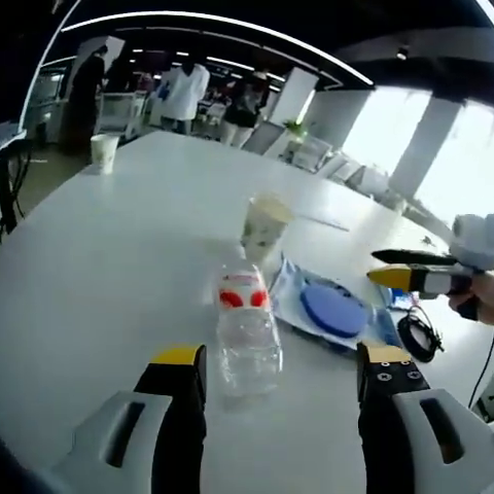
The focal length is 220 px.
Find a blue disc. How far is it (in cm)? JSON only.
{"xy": [340, 314], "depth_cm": 29.0}
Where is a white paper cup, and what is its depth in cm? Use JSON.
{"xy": [104, 143], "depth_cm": 31.2}
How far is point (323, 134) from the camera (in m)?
4.627
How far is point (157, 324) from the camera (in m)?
0.188
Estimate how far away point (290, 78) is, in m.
4.111
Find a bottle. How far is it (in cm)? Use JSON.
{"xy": [248, 337], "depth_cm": 17.1}
